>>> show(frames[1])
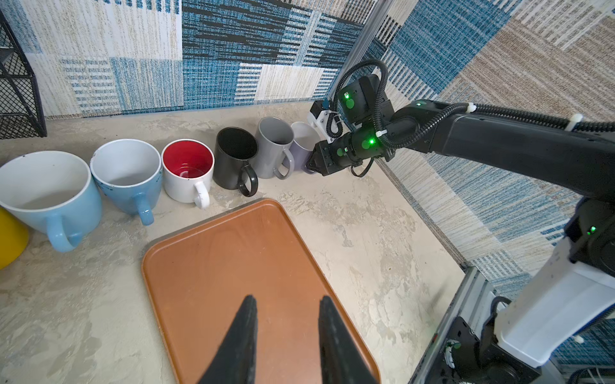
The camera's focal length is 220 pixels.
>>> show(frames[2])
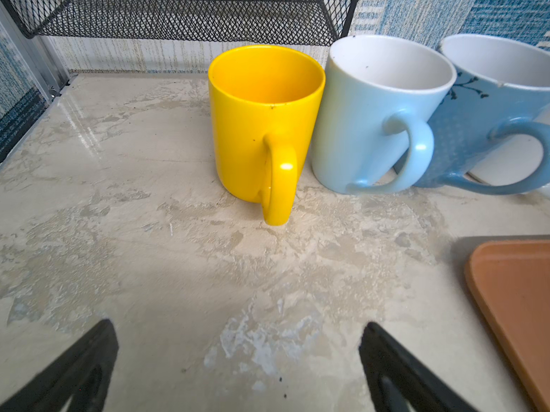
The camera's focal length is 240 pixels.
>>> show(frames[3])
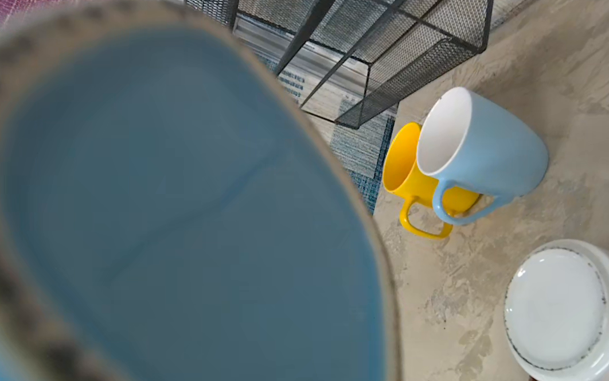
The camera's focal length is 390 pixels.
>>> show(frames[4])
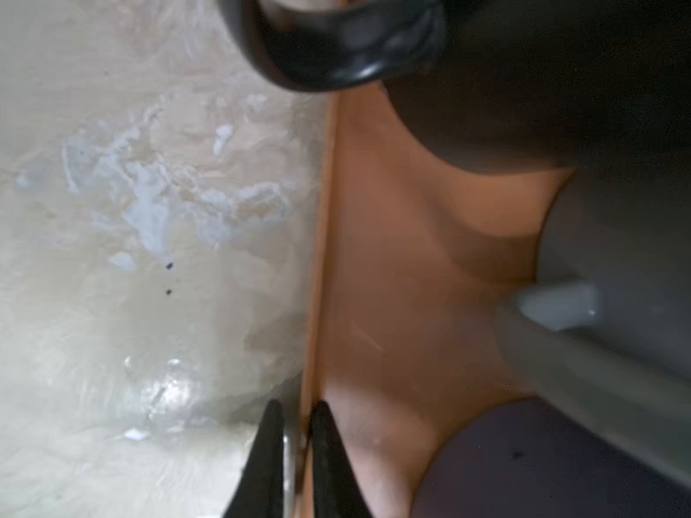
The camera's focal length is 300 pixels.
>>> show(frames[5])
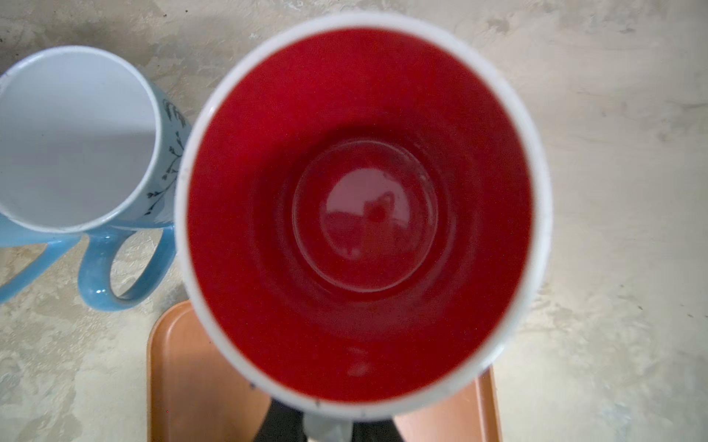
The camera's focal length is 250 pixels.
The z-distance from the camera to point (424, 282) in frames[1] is 54.4 cm.
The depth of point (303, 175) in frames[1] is 57.7 cm.
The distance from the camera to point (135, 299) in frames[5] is 14.3 cm.
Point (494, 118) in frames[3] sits 33.6 cm from the camera.
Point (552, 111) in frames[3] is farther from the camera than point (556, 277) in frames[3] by 15.2 cm.
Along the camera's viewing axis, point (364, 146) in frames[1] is 38.3 cm out.
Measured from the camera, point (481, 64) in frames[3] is 52.4 cm away.
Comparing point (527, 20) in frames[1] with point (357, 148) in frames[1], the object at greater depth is point (527, 20) in frames[1].
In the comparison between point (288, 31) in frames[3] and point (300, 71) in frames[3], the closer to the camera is point (288, 31) in frames[3].
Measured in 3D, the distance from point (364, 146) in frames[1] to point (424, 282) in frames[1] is 39.4 cm.
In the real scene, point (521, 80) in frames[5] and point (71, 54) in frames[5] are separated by 33.4 cm, point to point.
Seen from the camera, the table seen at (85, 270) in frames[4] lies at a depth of 8.0 cm.
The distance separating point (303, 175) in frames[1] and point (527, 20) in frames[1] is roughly 58.3 cm.
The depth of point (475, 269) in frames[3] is 41.3 cm.
